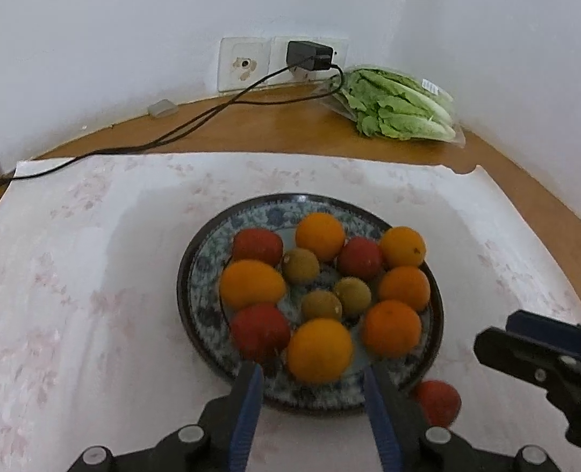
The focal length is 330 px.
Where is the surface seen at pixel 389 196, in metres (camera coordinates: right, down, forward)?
(0.101, -0.042, 0.326)

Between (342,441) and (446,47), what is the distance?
2.322 ft

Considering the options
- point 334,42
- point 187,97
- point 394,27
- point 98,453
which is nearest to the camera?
point 98,453

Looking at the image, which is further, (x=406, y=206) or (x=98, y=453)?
(x=406, y=206)

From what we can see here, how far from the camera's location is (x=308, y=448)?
146mm

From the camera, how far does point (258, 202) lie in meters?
0.26

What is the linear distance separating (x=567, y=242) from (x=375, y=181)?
331 mm

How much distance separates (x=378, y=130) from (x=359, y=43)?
27.9 cm

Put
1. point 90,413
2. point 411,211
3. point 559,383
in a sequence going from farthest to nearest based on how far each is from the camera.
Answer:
point 411,211 → point 90,413 → point 559,383

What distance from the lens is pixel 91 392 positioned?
5.79 inches

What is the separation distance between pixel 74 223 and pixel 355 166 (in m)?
0.29

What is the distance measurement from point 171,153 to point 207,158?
0.04 m

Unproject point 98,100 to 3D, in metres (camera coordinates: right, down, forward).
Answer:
(-0.247, -0.184, 0.350)

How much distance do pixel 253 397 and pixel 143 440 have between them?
0.10 metres

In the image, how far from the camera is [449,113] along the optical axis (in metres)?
0.47

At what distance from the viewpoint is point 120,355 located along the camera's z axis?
0.17 meters

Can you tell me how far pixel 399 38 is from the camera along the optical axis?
2.016ft

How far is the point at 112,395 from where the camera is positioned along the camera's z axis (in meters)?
0.15

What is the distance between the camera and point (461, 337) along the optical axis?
0.698 ft

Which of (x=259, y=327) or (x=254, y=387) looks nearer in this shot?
(x=254, y=387)

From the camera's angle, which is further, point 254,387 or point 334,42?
point 334,42

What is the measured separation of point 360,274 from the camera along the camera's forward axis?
0.706 feet

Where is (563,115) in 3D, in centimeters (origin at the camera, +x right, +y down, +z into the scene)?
(48.3, -24.8, 41.8)
